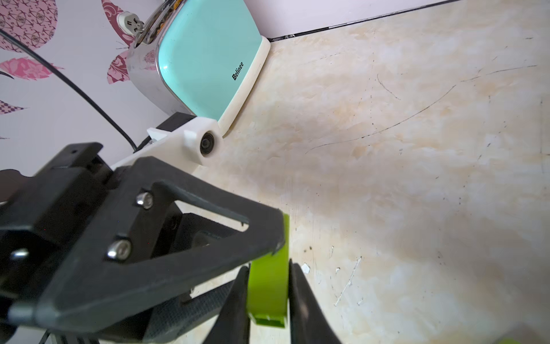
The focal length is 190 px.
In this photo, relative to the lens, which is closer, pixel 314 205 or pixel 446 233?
pixel 446 233

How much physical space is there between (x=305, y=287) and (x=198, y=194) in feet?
0.192

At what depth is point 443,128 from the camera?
0.242 metres

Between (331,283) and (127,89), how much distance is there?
0.598 metres

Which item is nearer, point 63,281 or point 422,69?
point 63,281

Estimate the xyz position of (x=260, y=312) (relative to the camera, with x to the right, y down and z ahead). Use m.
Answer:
(-0.003, 0.051, 0.071)

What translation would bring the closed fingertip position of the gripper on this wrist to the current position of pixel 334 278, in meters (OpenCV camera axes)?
(0.078, 0.073, 0.132)

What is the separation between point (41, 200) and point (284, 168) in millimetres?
280

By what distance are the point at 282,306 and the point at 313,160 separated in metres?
0.252

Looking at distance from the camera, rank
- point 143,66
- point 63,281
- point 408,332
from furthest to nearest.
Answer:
point 143,66 > point 408,332 > point 63,281

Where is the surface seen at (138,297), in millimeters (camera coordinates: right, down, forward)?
(-43, 41, 64)

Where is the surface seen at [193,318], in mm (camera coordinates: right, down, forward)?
(-38, 73, 98)

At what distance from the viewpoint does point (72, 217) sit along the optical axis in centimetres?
7.5

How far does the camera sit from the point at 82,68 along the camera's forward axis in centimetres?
42.5

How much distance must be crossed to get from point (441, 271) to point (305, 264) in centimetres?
13.8

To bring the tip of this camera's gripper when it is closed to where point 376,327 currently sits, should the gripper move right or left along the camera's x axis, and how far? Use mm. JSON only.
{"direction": "right", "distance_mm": 108}

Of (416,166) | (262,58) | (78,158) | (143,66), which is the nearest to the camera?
(78,158)

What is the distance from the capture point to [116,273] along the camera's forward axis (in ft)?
0.209

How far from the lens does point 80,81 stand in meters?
0.424

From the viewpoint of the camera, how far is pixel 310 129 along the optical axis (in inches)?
13.25

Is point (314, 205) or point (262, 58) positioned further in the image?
point (262, 58)

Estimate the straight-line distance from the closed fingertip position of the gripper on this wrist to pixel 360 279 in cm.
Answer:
17.3

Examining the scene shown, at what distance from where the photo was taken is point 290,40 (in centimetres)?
47.9

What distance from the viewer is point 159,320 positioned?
0.098m

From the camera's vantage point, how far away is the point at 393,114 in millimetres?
280

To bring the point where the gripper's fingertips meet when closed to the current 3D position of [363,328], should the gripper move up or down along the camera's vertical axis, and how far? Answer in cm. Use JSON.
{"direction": "down", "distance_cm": 10.6}

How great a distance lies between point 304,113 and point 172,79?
235mm
